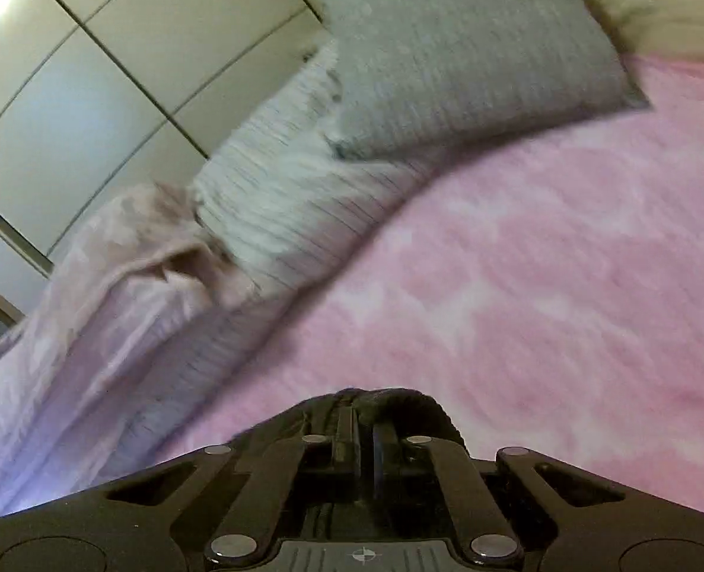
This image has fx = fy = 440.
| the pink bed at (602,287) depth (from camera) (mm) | 287 |
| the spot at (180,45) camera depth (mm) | 1581 |
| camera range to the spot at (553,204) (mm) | 367 |
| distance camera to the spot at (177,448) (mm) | 493 |
